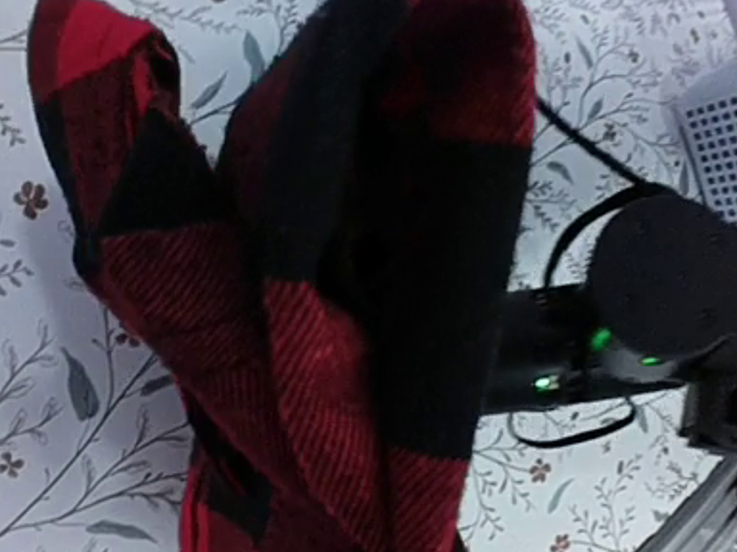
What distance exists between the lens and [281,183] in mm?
83

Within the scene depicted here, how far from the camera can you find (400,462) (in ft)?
0.267

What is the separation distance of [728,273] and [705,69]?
1.614ft

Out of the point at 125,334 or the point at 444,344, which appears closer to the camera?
the point at 444,344

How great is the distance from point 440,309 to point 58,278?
25.5 cm

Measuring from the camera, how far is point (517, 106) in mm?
80

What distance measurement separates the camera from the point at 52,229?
28.5 centimetres

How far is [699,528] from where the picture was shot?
0.510 m

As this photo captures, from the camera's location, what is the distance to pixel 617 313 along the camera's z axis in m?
0.196

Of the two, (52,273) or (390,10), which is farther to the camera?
(52,273)

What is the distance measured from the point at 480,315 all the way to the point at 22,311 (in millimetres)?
261

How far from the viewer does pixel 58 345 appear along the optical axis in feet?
0.927

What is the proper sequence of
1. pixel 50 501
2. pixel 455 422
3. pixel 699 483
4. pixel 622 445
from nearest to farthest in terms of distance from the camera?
1. pixel 455 422
2. pixel 50 501
3. pixel 622 445
4. pixel 699 483

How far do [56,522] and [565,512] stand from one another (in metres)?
0.328

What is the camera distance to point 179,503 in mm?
304

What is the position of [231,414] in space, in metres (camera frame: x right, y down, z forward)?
(-0.021, 0.021, 0.097)

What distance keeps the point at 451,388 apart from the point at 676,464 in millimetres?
505

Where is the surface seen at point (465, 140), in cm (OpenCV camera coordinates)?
(1.3, -1.8, 8.4)

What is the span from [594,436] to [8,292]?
37.9cm

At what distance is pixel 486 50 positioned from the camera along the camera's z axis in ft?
0.267

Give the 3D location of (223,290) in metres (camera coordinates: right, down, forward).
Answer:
(-0.022, 0.002, 0.097)

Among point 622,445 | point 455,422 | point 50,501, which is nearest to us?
point 455,422

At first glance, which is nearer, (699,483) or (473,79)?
(473,79)
